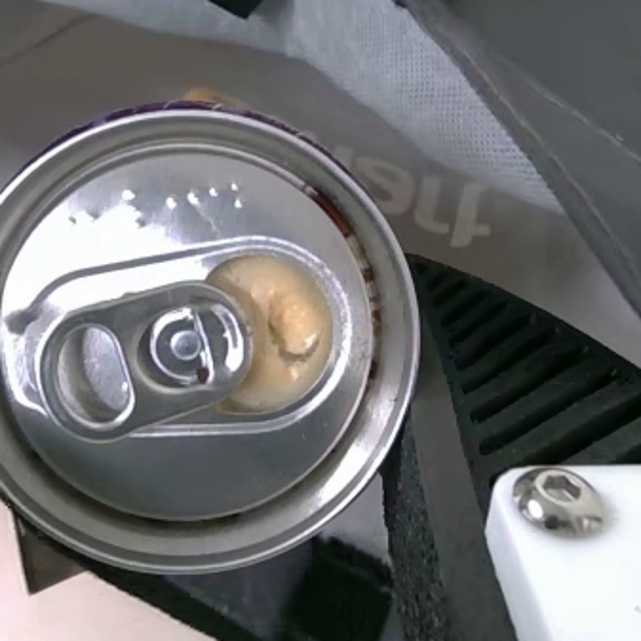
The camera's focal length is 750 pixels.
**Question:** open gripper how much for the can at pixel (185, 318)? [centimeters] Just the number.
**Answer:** 5.5

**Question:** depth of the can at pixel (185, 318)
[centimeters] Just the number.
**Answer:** 8.7

